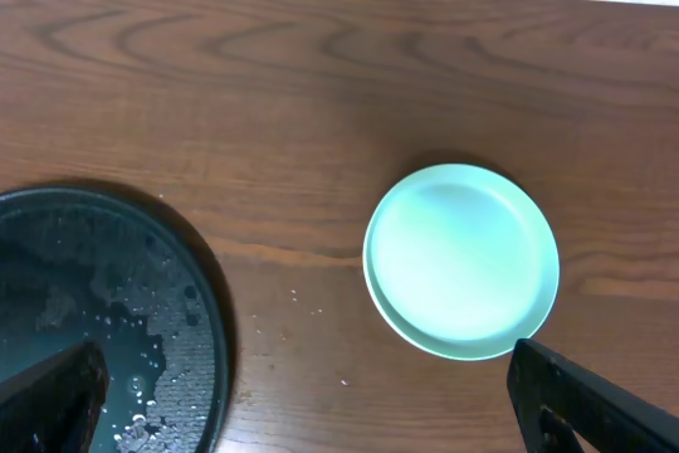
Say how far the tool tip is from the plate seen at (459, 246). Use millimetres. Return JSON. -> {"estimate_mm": 354}
